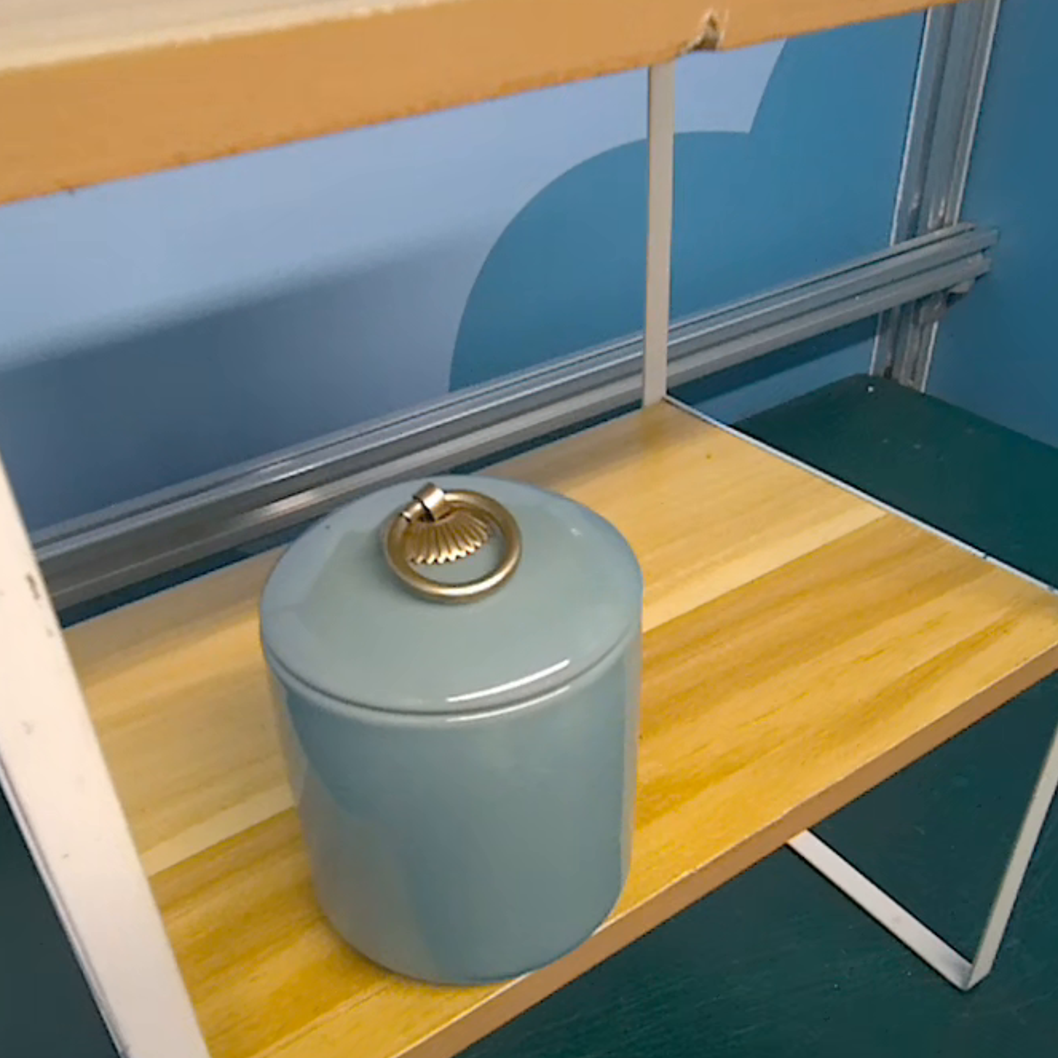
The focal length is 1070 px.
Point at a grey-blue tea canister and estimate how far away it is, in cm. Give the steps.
Location: (457, 599)
Edges: (441, 981), (454, 479)
Span in the image = sqrt((454 - 441)^2 + (981 - 479)^2) = 502 px
True span ≈ 9.4 cm
Depth = focal length * true span / span in the image = 1070 * 9.4 / 502 = 20.0 cm
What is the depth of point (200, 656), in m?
0.322
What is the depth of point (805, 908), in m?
0.433
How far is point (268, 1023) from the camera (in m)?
0.224
